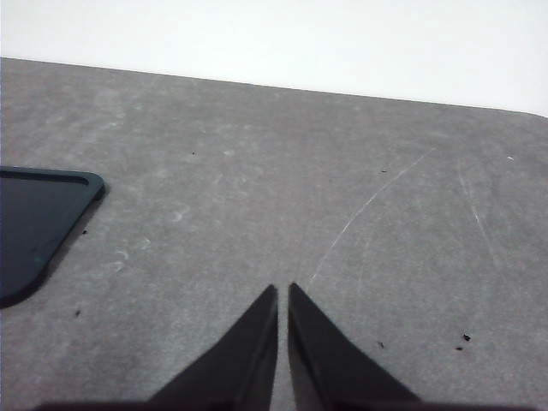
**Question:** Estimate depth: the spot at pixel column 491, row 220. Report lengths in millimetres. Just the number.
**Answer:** 399

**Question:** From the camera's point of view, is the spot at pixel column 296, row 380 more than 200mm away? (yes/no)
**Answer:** No.

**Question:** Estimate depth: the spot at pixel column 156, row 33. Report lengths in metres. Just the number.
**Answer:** 0.649

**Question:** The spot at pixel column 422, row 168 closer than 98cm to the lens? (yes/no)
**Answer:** Yes.

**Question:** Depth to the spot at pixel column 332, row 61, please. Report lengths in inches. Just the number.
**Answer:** 26.5

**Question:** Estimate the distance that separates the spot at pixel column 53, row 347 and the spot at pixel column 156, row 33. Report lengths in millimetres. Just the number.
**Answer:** 565

